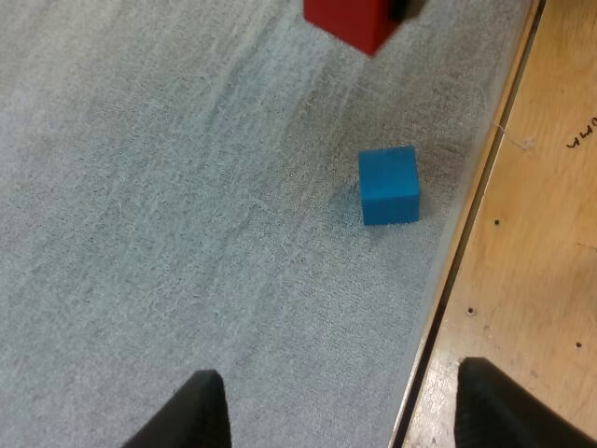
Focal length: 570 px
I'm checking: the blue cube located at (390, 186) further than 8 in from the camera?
Yes
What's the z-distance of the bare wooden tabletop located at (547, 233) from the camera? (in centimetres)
Maybe 39.8 cm.
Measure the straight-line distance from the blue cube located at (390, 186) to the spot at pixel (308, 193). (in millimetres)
Looks like 78 mm.
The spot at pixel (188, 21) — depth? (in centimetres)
It's about 53.1 cm away.
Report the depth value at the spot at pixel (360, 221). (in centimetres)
It's 42.2 cm away.
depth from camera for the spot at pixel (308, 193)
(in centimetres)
About 43.9 cm from the camera.
